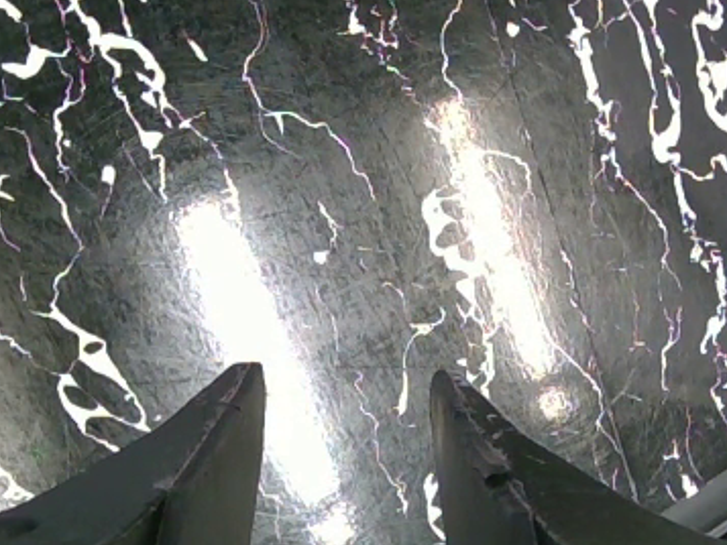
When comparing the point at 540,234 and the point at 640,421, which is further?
the point at 640,421

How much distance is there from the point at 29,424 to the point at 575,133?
26.9cm

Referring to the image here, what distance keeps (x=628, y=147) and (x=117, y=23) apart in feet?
0.79

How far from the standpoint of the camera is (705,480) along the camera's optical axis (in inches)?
16.58

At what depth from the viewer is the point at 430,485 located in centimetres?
35.9

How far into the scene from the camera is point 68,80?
0.957 feet

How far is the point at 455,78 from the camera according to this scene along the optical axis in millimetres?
351

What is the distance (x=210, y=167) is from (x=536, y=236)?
0.15 m

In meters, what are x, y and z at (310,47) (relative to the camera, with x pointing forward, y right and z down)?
(0.326, -0.022, -0.092)

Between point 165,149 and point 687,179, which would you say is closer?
point 165,149

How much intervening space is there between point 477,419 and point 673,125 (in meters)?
0.33

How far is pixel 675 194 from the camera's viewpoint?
15.75 inches

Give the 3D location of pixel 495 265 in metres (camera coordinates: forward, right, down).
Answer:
(0.364, 0.060, -0.003)

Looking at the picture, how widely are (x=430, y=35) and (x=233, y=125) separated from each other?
97 millimetres

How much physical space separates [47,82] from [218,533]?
237mm

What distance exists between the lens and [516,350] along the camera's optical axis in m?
0.37

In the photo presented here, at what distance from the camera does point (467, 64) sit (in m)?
0.35

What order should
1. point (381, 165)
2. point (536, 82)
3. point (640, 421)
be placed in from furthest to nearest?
point (640, 421), point (536, 82), point (381, 165)

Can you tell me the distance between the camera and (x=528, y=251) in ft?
1.22

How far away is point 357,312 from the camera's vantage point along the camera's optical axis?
34.0 centimetres

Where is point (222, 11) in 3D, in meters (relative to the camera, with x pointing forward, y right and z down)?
(0.311, -0.055, -0.102)

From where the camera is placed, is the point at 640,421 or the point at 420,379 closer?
the point at 420,379

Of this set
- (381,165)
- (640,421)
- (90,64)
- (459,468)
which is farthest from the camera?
(640,421)
